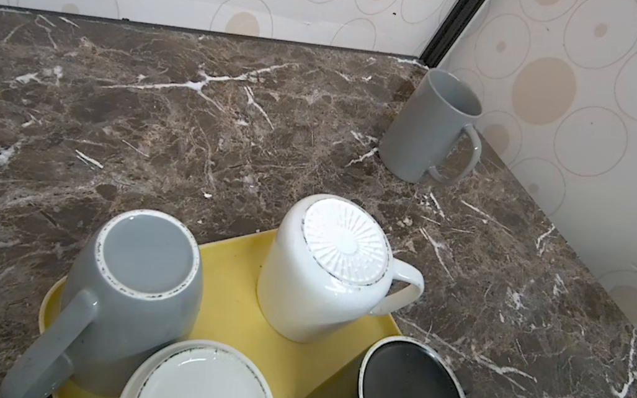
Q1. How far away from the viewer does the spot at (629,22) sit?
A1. Approximately 63.7 cm

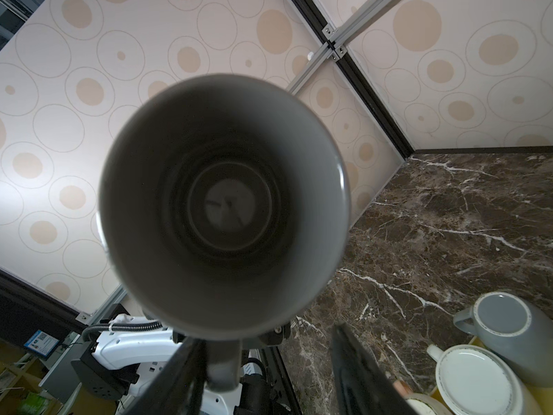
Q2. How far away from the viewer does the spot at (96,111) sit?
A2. Approximately 55.8 cm

